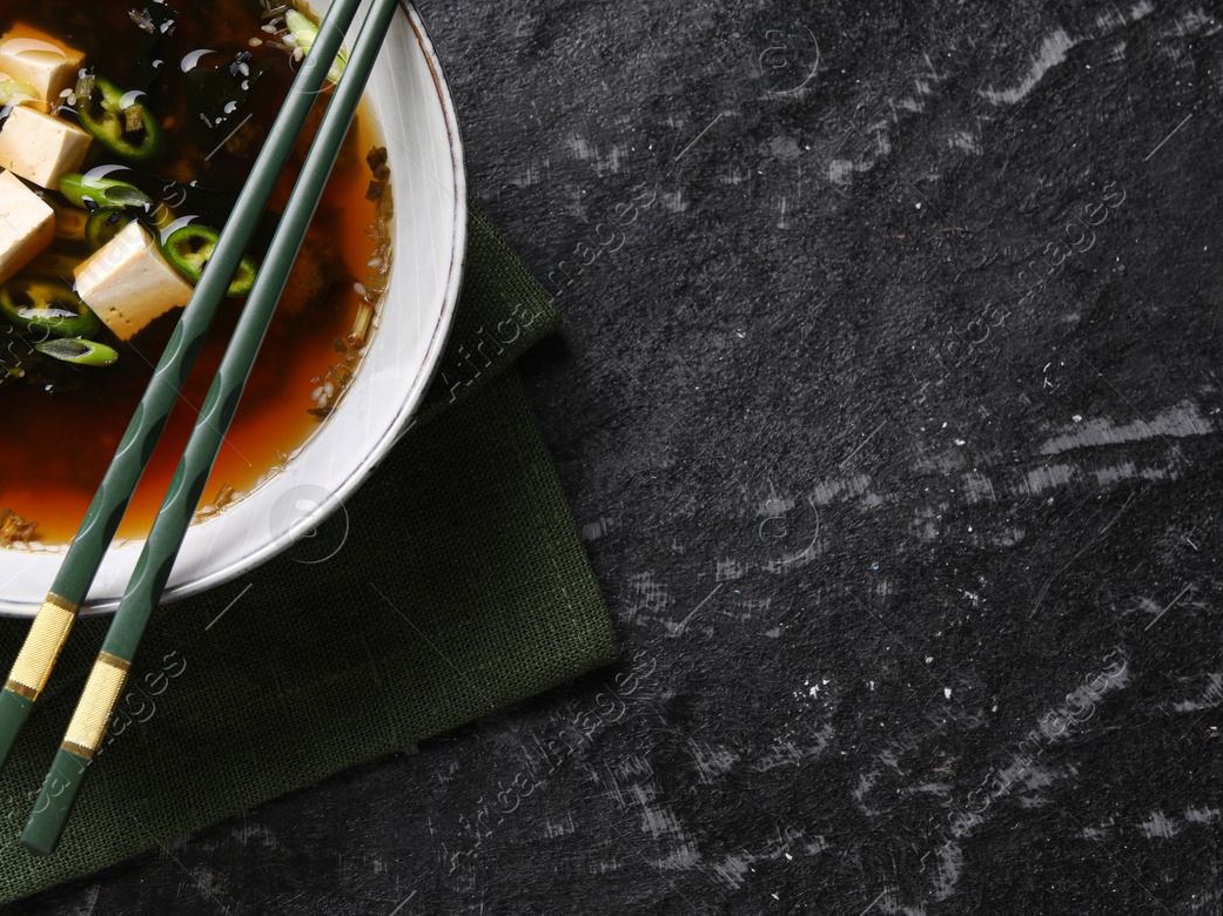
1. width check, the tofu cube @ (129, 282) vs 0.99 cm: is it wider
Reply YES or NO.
YES
